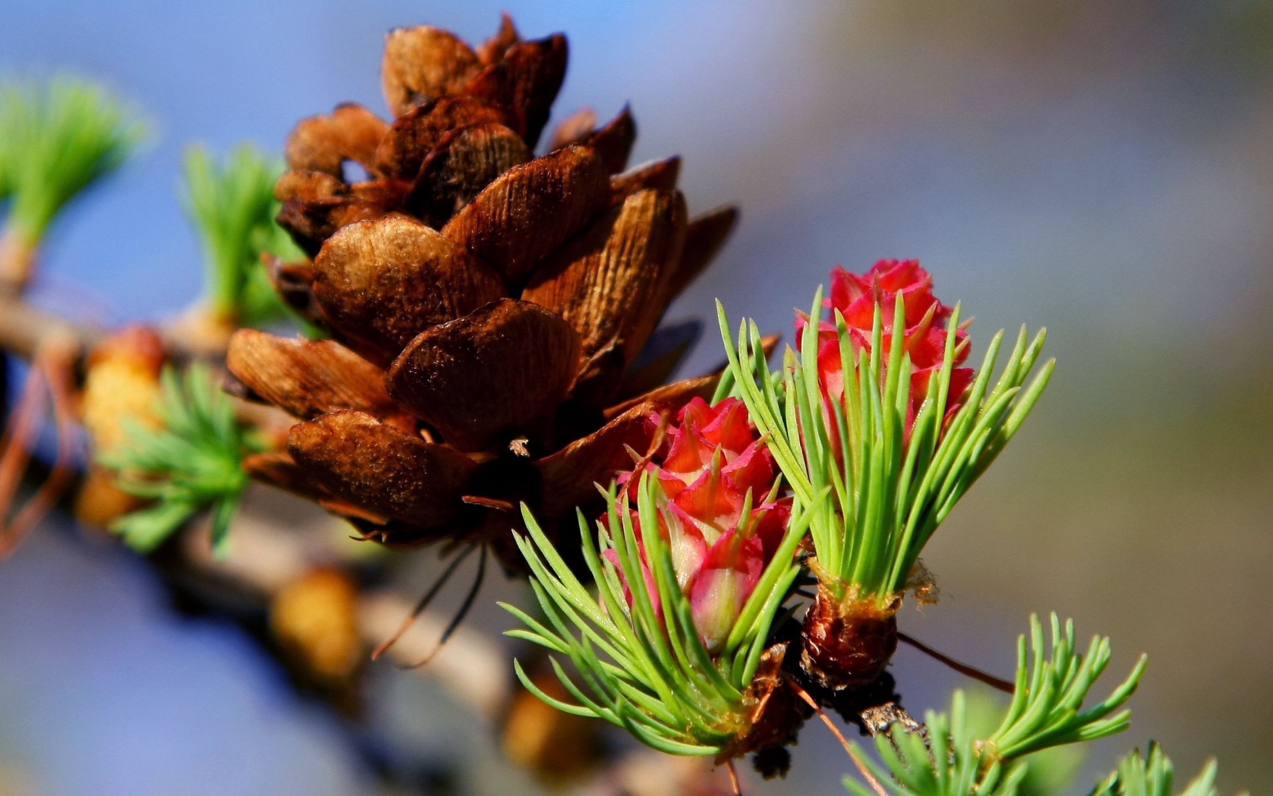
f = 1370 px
* **the pine cone grip opening:** 24 millimeters
* **the pine cone camera range:** 70 millimeters
